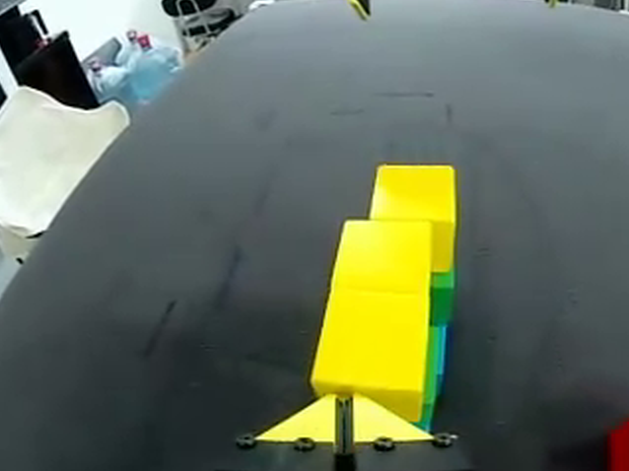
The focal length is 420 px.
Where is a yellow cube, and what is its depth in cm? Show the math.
Position in the image: (409, 192)
Opposite edges: (377, 219), (454, 219)
Size in pixels = 454 - 377 = 77 px
Actual size: about 2.7 cm
Distance = focal length * actual size / size in pixels = 420 * 2.7 / 77 = 14.7 cm
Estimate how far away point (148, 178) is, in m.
0.338
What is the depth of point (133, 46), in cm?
175.6
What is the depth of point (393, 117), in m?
0.346
